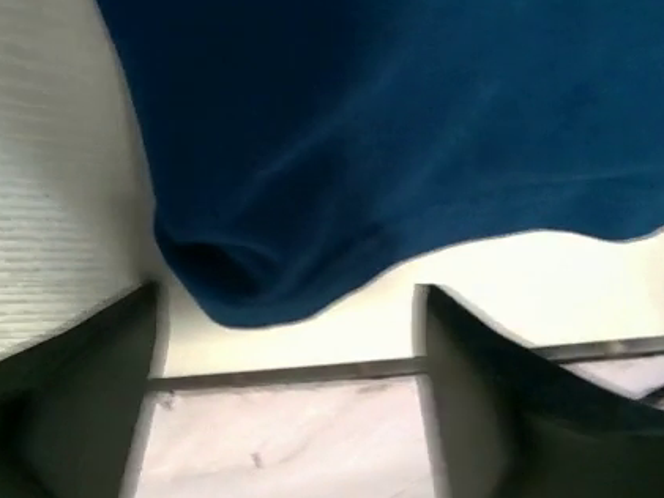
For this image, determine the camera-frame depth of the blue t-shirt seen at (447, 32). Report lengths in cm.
10.6 cm.
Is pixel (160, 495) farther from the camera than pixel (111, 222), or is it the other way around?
Pixel (160, 495).
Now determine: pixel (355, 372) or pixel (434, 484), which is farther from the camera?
Pixel (434, 484).
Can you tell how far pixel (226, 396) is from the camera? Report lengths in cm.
21.4 cm.
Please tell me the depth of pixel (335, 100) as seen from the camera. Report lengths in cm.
10.8 cm.
